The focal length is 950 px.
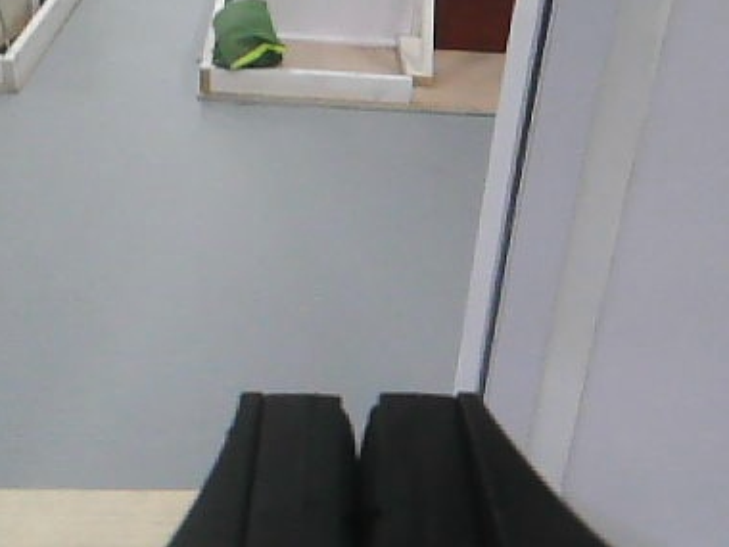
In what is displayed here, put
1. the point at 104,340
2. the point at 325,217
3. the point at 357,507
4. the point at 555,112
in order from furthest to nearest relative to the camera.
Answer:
the point at 325,217 > the point at 104,340 > the point at 555,112 > the point at 357,507

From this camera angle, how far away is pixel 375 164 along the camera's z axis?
7.829ft

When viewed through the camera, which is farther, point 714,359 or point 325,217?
point 325,217

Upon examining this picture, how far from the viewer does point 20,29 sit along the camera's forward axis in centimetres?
278.7

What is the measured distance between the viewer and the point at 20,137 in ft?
7.731

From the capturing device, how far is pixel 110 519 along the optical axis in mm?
1313

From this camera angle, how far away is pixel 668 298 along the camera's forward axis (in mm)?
578

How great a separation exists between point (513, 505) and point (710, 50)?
0.461 meters

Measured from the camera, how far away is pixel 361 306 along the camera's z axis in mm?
1841

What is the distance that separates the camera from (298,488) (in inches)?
3.63

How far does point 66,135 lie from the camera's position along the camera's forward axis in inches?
93.97

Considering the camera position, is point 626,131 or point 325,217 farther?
point 325,217

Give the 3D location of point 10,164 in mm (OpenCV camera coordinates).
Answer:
(-839, -259, 2233)

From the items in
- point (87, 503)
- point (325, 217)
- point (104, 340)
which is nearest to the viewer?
point (87, 503)

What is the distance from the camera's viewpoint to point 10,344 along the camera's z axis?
1.660m

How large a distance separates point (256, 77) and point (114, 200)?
0.707 metres

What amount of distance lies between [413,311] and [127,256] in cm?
59.2

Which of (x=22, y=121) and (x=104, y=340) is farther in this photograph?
(x=22, y=121)

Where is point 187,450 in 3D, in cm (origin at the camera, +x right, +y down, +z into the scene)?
(-27.3, 27.0, 147.4)

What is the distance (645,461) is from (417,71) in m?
2.315

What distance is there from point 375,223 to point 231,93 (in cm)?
79.0

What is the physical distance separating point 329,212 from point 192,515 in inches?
81.06

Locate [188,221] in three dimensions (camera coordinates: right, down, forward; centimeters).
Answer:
(-38.5, -11.3, 206.3)
